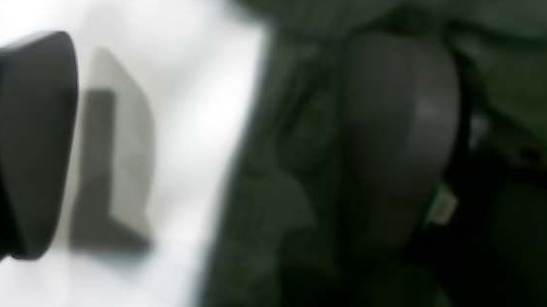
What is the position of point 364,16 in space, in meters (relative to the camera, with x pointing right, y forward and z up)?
(0.017, 0.103, 0.027)

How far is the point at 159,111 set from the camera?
0.118 meters

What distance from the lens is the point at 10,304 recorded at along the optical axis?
131 mm

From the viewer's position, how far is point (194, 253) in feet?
0.411

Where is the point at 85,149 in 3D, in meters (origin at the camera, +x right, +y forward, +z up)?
(-0.044, 0.121, 0.001)

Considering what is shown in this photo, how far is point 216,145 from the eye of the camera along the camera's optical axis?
11.9cm

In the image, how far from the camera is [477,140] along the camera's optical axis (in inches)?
3.06

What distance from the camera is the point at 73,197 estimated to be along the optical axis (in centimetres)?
12.3

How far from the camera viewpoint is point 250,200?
4.55 inches

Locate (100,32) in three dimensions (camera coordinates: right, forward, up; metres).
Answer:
(-0.039, 0.114, 0.027)

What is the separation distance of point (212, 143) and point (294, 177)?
0.020 metres

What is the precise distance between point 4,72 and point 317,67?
0.057 metres

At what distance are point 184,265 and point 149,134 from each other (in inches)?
1.26

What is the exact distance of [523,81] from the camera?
0.106 metres

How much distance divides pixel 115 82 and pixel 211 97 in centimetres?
2.2

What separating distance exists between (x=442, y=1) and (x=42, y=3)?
85mm

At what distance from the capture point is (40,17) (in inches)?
4.46
